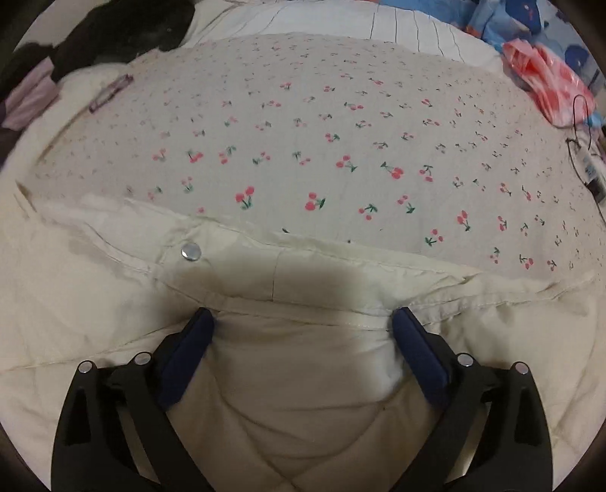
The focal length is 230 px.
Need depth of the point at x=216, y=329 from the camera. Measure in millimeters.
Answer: 117
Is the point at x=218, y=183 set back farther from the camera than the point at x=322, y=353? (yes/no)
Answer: Yes
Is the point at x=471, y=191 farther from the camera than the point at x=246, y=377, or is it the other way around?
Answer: point at x=471, y=191
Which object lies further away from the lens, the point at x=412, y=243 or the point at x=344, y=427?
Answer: point at x=412, y=243
